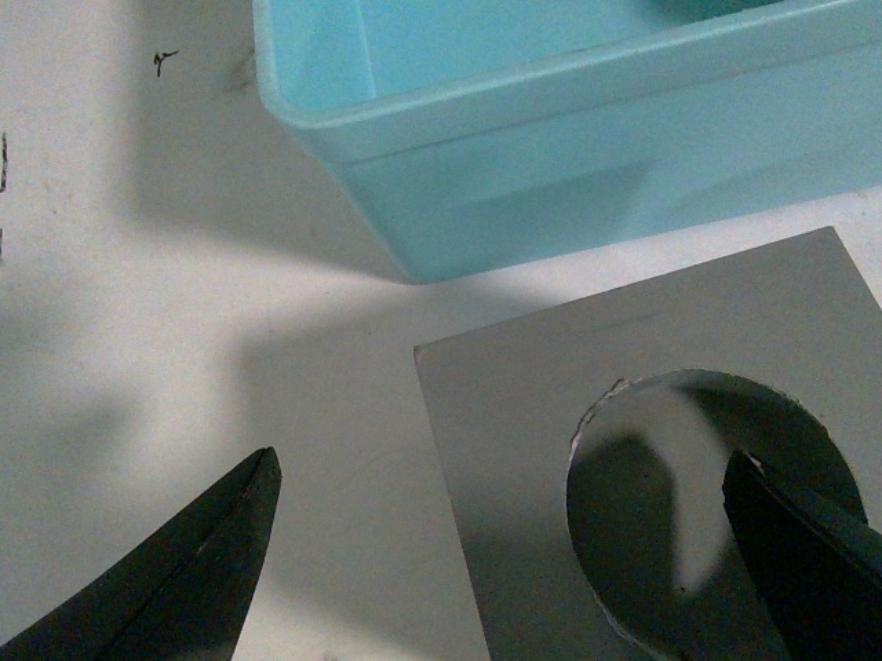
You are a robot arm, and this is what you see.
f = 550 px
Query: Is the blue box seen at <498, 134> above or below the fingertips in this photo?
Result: above
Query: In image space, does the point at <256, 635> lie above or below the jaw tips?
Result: below
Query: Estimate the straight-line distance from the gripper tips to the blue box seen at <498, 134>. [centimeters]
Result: 6.6 centimeters
